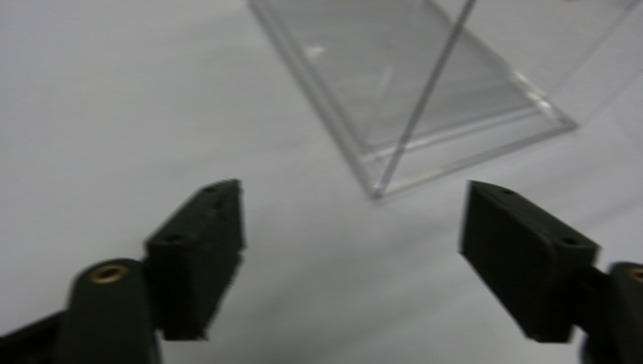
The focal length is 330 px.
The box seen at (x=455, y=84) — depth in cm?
21.7 centimeters
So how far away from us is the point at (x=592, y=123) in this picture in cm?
21.5 centimeters
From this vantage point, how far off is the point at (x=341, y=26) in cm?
23.6 centimeters
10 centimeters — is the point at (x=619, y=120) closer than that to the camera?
no
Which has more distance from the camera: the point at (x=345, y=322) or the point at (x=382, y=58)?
the point at (x=382, y=58)
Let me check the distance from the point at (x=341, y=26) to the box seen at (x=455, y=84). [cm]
9.0 centimeters
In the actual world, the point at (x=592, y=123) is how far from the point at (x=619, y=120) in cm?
2.4 centimeters
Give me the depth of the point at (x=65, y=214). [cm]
13.1 centimeters
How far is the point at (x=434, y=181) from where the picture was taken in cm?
16.7 centimeters
